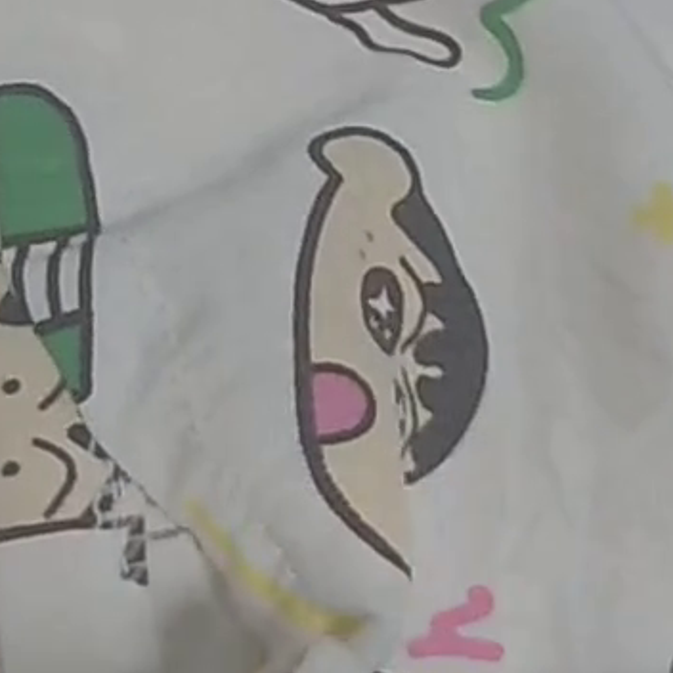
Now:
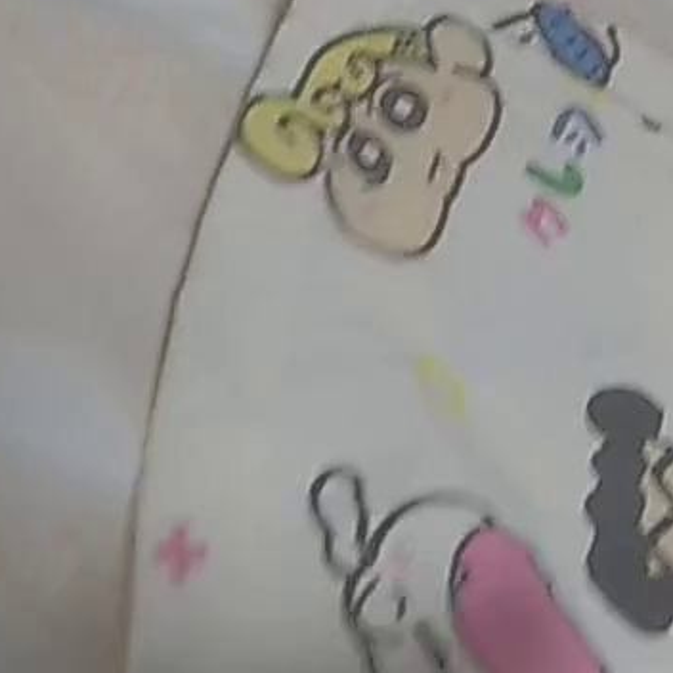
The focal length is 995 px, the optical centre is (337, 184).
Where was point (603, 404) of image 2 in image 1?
out of view
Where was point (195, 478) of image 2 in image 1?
out of view
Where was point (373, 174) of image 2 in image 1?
out of view
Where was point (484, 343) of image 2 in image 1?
out of view
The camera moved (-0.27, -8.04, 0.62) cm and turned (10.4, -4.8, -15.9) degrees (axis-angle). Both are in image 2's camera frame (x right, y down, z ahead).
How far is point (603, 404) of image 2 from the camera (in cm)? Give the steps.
In image 1: out of view, so can't triangulate
Depth by eye ≈ 17.2 cm
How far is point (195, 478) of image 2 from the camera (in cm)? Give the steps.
In image 1: out of view, so can't triangulate
Depth by eye ≈ 13.7 cm
